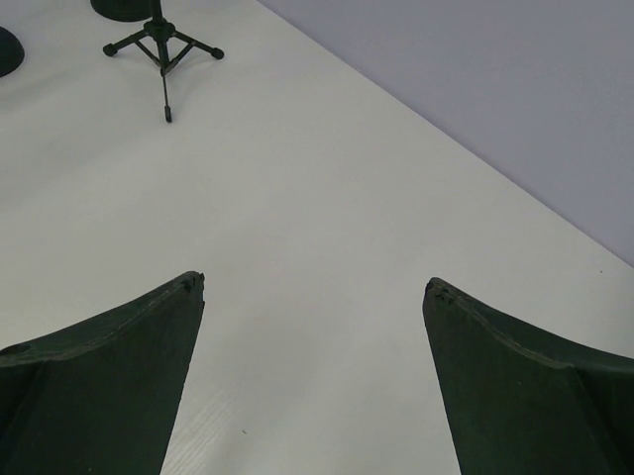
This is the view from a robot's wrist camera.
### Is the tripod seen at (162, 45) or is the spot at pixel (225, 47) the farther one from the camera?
spot at pixel (225, 47)

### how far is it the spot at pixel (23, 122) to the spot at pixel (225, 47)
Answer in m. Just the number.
0.331

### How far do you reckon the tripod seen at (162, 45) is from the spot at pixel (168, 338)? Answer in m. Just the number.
0.560

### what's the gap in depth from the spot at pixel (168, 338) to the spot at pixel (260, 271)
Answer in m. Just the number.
0.357

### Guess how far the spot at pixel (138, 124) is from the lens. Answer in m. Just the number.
0.549

